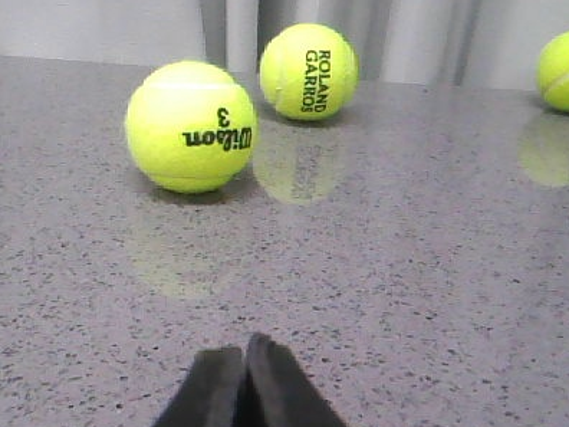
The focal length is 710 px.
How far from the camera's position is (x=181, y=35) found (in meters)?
0.610

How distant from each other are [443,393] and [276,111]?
32.0 cm

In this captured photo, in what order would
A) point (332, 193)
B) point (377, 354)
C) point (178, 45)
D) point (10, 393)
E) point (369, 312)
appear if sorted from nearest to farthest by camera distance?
1. point (10, 393)
2. point (377, 354)
3. point (369, 312)
4. point (332, 193)
5. point (178, 45)

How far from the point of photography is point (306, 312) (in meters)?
0.276

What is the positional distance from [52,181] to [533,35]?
438 mm

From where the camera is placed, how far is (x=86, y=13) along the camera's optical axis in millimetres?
597

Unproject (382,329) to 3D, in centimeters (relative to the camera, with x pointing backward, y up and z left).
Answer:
(-27.1, -4.4, -3.7)

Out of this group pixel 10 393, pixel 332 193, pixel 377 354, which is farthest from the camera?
pixel 332 193

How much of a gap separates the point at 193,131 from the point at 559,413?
0.196 m

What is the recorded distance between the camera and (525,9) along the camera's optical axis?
2.017ft

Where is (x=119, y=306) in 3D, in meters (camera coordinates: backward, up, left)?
(-0.268, -0.036, 0.063)

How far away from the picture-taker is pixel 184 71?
346 millimetres

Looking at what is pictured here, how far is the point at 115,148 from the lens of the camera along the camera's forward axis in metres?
0.425

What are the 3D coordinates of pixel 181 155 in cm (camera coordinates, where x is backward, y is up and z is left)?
(-33.9, 2.8, 4.9)

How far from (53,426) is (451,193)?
0.876 ft

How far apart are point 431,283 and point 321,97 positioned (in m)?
0.204

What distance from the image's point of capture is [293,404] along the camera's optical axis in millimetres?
90

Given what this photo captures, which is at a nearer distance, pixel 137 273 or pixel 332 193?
pixel 137 273

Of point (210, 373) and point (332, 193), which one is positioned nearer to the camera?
point (210, 373)

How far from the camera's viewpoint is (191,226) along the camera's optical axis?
1.105ft

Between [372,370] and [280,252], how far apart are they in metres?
0.090

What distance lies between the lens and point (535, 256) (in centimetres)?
34.0

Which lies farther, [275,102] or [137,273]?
[275,102]
